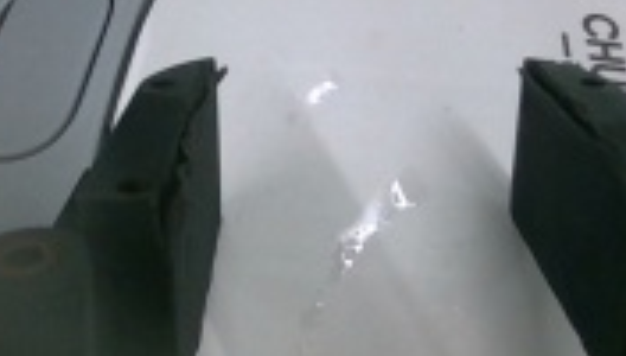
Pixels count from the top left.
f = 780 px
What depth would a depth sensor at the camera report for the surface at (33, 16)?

~5.2 inches

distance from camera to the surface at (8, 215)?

~4.4 inches

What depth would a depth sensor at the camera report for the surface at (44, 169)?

~4.5 inches

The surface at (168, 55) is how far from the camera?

~5.0 inches

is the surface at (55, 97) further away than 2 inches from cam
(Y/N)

Y

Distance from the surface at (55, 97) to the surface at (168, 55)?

~0.8 inches

